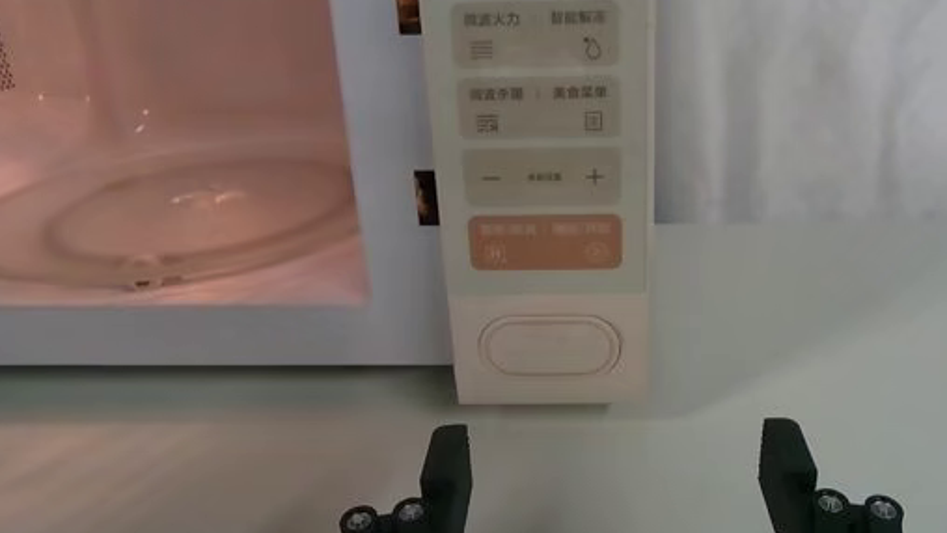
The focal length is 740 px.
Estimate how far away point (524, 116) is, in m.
0.264
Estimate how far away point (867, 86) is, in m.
0.568
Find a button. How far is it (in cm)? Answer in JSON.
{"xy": [521, 345], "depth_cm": 29.7}
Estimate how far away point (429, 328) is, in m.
0.303
